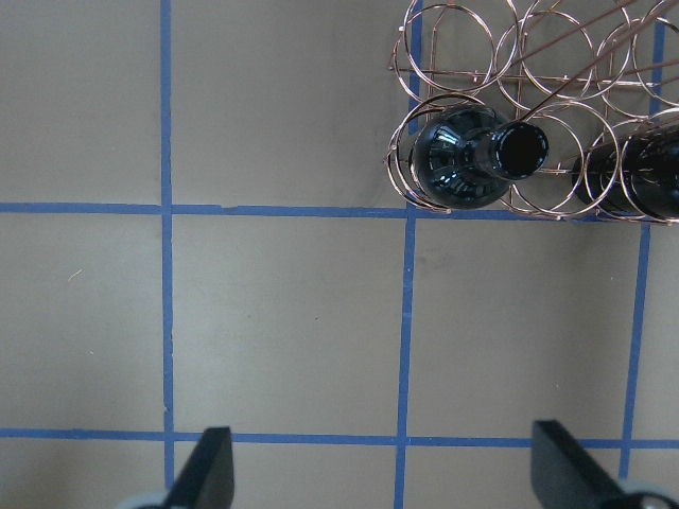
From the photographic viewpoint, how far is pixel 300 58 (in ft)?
1.56

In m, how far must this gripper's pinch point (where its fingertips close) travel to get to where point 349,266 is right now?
0.34

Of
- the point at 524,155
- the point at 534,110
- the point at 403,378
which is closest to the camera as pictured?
the point at 524,155

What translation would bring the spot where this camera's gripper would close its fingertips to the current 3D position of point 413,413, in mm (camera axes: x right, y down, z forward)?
(60, 110, 354)

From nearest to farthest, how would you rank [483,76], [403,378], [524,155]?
[524,155], [483,76], [403,378]

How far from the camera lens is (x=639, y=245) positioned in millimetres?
496

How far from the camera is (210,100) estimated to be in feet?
1.57

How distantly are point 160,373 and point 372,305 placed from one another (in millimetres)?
231

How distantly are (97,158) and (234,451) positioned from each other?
332 mm

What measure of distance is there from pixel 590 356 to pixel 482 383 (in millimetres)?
115

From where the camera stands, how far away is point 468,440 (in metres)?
0.52

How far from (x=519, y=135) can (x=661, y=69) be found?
1.174 feet

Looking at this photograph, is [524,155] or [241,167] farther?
[241,167]

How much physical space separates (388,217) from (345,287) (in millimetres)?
84

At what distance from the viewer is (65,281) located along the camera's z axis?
49.8 centimetres

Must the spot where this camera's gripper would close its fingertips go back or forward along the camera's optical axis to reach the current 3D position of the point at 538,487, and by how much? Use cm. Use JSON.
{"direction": "back", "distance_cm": 1.8}

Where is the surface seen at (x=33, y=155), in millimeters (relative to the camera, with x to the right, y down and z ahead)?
(-310, -95, 484)

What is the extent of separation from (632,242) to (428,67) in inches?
10.68

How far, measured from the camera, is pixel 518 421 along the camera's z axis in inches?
20.28

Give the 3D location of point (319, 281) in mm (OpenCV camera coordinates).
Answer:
(-26, 31, 499)

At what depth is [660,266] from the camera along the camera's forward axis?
1.634ft

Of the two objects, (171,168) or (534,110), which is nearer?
(534,110)

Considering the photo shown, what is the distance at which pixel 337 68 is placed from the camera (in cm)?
47.6

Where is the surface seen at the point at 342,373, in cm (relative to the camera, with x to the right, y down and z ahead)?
(-0.4, 12.7, 50.9)

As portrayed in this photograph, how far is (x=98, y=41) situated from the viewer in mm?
473

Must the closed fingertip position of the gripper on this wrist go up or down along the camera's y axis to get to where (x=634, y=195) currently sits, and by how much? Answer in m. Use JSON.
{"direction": "up", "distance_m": 0.103}
